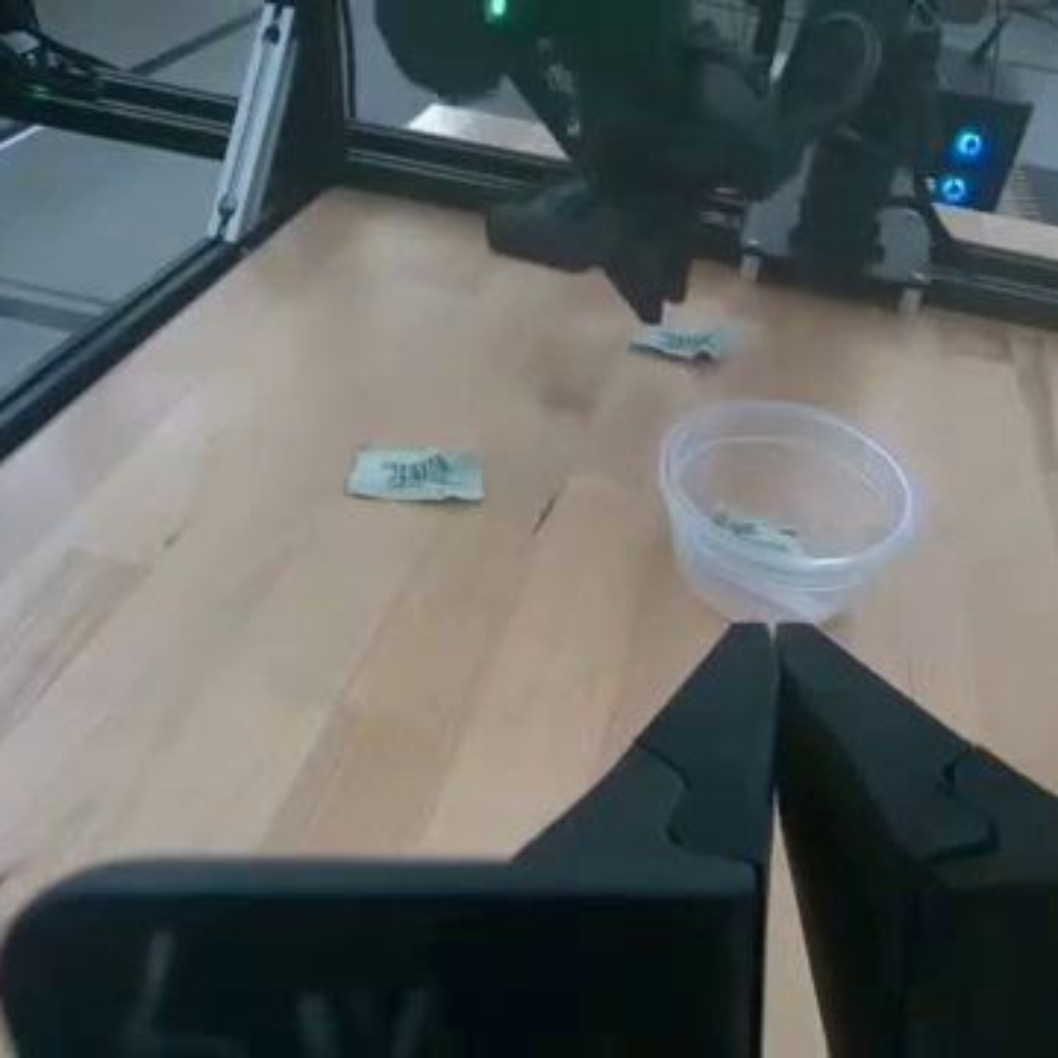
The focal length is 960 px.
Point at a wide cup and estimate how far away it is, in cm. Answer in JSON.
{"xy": [789, 509], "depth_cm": 43.6}
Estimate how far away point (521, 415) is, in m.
0.481
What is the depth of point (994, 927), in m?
0.047
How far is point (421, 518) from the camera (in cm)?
41.4
